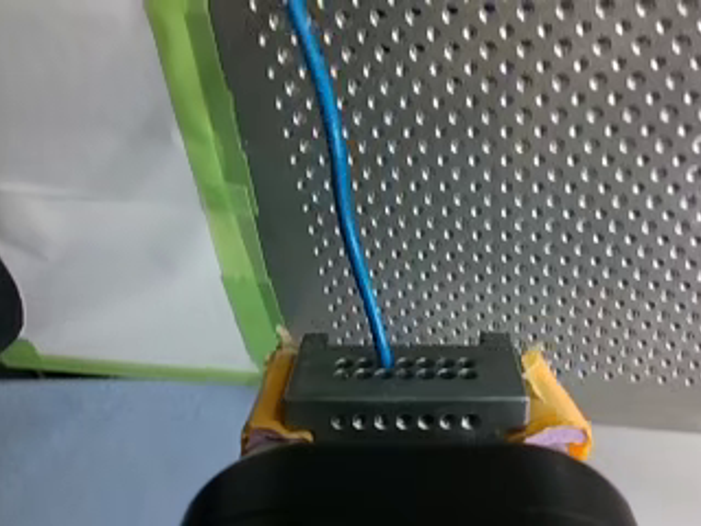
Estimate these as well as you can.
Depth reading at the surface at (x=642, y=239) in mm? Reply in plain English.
I'd say 425 millimeters.

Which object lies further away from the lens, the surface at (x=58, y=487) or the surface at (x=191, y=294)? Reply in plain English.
The surface at (x=58, y=487), it's more distant.

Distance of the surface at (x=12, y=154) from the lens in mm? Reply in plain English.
Close to 528 millimeters.

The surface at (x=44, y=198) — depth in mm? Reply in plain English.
Approximately 552 millimeters.

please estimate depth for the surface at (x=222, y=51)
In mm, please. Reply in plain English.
Roughly 409 millimeters.

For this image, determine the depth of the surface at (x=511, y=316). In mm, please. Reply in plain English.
499 millimeters or so.

